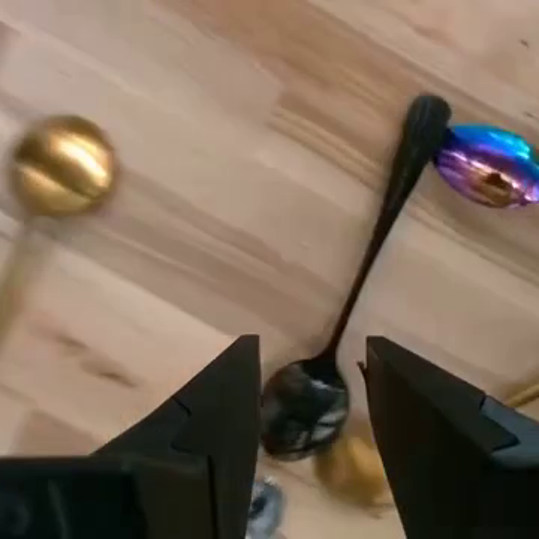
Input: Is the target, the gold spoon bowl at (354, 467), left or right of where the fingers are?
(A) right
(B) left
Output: A
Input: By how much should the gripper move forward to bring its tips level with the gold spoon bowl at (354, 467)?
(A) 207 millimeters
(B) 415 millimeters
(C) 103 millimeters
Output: C
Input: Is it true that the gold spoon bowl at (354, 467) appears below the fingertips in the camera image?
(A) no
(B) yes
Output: B
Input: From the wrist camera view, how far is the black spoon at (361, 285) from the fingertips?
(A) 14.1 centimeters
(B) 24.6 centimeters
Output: A
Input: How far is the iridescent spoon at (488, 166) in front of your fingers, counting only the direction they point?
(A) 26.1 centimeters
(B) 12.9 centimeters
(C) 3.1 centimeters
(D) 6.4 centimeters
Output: B
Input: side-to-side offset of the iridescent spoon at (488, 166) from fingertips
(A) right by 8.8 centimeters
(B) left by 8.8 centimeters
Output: A
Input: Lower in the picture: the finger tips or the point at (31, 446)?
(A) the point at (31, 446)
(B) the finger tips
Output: A
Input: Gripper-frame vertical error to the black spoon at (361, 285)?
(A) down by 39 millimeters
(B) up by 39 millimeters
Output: A
